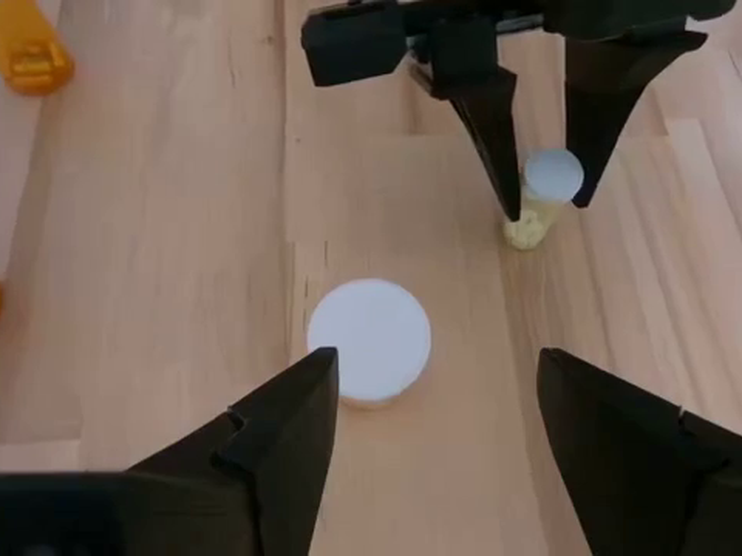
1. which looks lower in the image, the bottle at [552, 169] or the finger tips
The finger tips.
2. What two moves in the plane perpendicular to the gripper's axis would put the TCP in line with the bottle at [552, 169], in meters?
Right: 0.057 meters and up: 0.025 meters.
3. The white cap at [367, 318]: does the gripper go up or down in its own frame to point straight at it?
Down.
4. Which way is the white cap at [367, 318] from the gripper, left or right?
Left.
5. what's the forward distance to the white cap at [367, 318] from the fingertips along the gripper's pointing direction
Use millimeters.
Around 70 millimeters.
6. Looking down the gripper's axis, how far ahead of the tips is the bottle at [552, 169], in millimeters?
Around 127 millimeters.
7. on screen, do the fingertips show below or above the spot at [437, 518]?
Above.
